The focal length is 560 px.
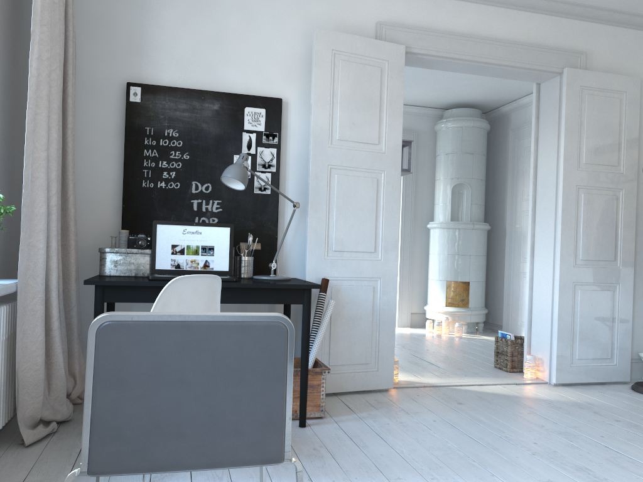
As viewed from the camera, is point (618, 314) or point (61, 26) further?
point (618, 314)

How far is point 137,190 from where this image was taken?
3.36 meters

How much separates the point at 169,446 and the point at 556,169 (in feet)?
12.4

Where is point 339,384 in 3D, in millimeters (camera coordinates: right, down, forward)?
(116, 864, 3611)

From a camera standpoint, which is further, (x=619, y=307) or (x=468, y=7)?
(x=619, y=307)

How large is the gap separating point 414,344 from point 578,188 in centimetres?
238

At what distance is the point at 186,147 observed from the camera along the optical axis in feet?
11.3

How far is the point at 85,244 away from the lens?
334 cm

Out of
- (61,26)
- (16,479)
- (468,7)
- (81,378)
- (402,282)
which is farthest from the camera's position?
(402,282)

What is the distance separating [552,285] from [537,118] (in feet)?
4.40

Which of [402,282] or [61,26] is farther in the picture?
[402,282]

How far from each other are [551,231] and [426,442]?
2177 mm

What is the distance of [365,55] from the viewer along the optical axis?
12.0ft

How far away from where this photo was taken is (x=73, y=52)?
3179mm

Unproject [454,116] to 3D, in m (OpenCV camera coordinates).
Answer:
(1.63, -1.65, 6.79)

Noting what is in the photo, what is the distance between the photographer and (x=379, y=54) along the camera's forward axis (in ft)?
12.1

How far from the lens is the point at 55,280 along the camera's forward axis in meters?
2.65

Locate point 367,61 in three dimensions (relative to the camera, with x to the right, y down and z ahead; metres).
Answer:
(0.30, -1.25, 3.67)

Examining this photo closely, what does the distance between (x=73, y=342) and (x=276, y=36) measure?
2.25m

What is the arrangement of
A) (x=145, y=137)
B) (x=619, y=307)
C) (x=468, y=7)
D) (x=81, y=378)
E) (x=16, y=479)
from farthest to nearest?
(x=619, y=307) > (x=468, y=7) > (x=145, y=137) > (x=81, y=378) > (x=16, y=479)

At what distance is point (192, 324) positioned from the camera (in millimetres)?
1160

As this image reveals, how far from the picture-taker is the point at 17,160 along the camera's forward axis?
305 centimetres

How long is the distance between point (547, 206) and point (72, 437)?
3551 millimetres
